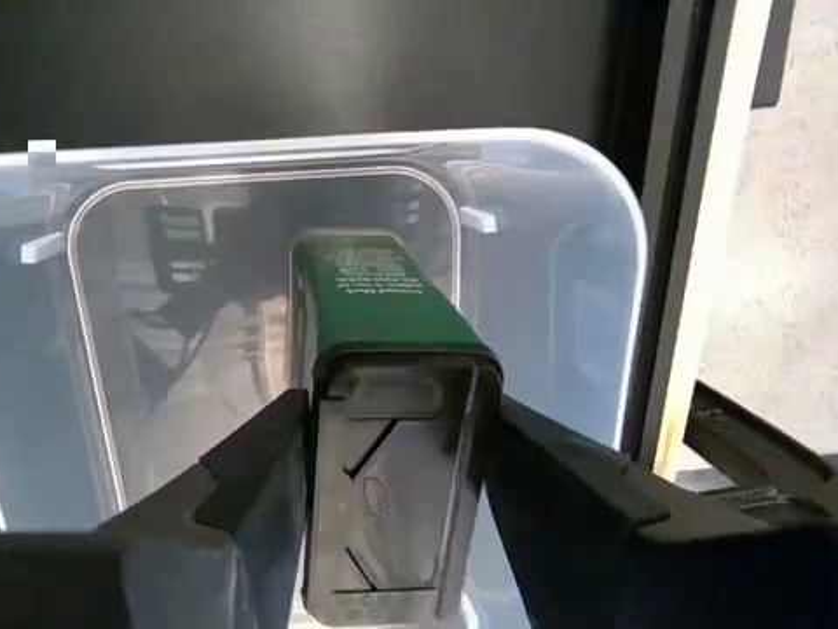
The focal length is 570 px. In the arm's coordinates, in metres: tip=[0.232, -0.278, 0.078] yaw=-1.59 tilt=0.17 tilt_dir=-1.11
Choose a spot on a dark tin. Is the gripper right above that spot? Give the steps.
Dark tin: at (388, 411)
Going straight down, the gripper lands at: (395, 412)
Gap right in the picture ~ -0.005 m
Gap up in the picture ~ 0.008 m
Picture right, in the arm's axes = (cos(yaw), sin(yaw)) = (cos(-1.59), sin(-1.59)) = (-0.019, -1.000)
Picture up, in the arm's axes = (-sin(yaw), cos(yaw)) = (1.000, -0.019)
Move = gap right * picture right + gap up * picture up = -0.005 * (-0.019, -1.000) + 0.008 * (1.000, -0.019) = (0.008, 0.005) m
Target = tip + move = (0.232, -0.278) + (0.008, 0.005) = (0.240, -0.273) m
Distance to move = sqrt(0.008**2 + 0.005**2) = 0.009 m
Lined up (within 0.02 m)? 0.009 < 0.02, so yes
